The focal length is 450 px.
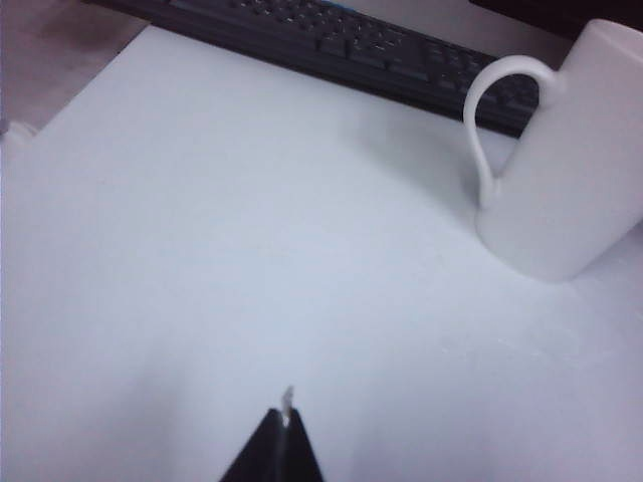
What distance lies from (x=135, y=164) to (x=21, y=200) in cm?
5.5

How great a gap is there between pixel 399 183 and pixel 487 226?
6.2 centimetres

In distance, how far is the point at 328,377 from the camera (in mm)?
181

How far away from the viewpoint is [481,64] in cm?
43.9

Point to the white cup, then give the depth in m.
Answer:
[573, 161], 0.224 m

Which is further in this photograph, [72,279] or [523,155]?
[523,155]

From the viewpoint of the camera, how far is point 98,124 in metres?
0.250

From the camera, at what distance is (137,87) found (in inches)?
11.24

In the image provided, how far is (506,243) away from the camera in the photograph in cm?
26.7

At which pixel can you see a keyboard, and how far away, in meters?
(332, 45), 0.366 meters

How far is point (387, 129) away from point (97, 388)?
0.267 metres

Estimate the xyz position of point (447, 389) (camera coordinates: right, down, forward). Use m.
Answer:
(0.050, 0.063, 0.195)

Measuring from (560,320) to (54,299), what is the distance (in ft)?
0.795

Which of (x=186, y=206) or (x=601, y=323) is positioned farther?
(x=601, y=323)

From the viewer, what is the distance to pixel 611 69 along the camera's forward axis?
200mm

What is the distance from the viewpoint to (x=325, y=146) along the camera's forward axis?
0.305m

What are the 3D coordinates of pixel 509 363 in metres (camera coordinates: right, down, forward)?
(0.085, 0.057, 0.217)

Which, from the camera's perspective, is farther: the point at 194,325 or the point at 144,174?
the point at 144,174

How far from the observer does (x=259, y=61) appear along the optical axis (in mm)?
364
